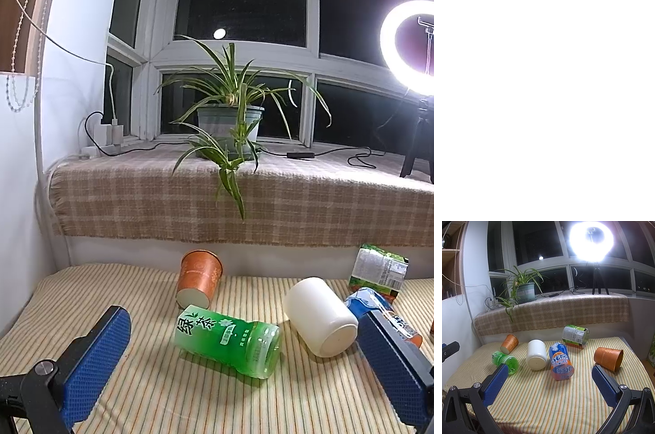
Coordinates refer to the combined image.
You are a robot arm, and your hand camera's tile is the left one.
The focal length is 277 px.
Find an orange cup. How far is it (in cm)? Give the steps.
Pixel: (198, 278)
Endpoints: (178, 276), (219, 283)
Apparent span = sqrt((219 - 178)^2 + (283 - 276)^2) = 42 px
True span ≈ 6.4 cm
Distance = focal length * true span / apparent span = 277 * 6.4 / 42 = 42.2 cm
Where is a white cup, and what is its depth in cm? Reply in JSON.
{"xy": [320, 322], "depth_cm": 31.3}
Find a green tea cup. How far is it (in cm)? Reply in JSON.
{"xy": [227, 341], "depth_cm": 28.6}
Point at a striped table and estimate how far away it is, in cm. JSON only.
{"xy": [241, 433], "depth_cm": 22.5}
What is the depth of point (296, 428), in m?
0.230
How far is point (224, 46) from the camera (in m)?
1.001
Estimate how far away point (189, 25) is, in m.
0.970
